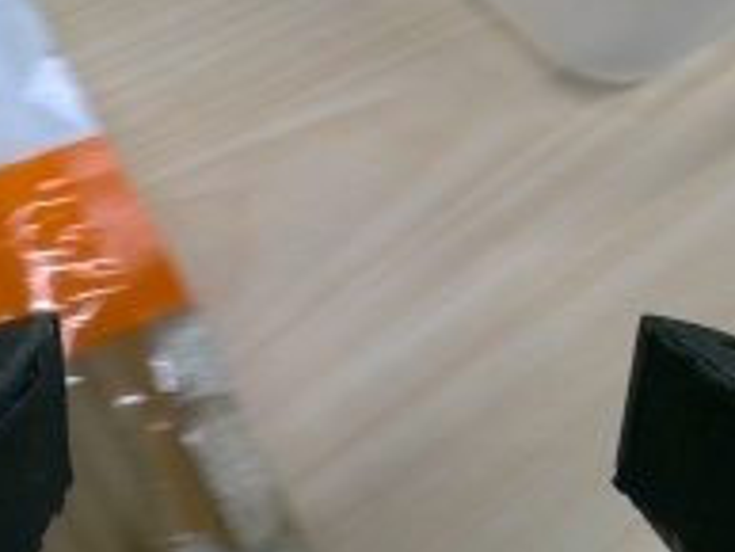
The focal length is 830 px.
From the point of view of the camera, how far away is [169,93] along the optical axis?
8.19 inches

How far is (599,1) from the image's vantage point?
204mm

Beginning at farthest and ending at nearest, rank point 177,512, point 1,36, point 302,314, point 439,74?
point 439,74 > point 302,314 > point 1,36 > point 177,512

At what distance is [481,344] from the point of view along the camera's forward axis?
0.614ft

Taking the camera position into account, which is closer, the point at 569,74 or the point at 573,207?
the point at 573,207

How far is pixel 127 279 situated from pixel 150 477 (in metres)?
0.03

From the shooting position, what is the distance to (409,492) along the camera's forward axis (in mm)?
167

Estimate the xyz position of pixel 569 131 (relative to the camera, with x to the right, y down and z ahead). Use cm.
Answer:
(5.1, -3.7, 22.3)

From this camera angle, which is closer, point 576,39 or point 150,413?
point 150,413

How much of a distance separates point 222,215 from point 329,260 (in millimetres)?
27

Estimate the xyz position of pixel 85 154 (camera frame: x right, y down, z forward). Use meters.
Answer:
(-0.051, -0.022, 0.145)

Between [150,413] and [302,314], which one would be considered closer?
[150,413]

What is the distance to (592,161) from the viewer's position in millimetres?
219

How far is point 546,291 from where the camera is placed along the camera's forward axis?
19.7 cm

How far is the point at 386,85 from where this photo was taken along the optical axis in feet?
0.72

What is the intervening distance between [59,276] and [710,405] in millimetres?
100

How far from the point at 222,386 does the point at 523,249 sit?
9.2 centimetres

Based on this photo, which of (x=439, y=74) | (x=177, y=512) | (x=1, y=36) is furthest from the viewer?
(x=439, y=74)

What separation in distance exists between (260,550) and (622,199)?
0.431 feet

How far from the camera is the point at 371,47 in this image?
0.23 meters

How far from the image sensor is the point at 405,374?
18.0cm

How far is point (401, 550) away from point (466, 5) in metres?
0.15

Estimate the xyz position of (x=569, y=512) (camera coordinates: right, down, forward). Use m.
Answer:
(0.040, 0.048, 0.171)
